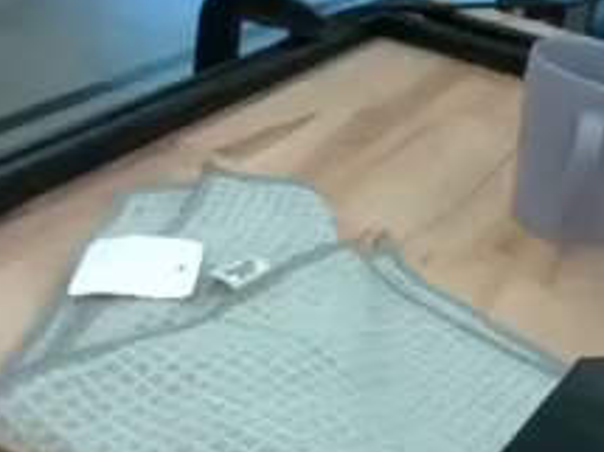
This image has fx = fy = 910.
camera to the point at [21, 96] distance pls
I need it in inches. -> It's 113.4 in away.
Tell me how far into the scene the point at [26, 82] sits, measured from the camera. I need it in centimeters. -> Looks like 297.2 cm.
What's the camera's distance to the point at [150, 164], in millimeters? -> Estimated at 538 mm.
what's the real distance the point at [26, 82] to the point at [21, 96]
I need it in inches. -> 4.2 in or so.
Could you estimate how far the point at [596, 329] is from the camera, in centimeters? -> Depth: 42.6 cm.
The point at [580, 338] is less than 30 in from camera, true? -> yes
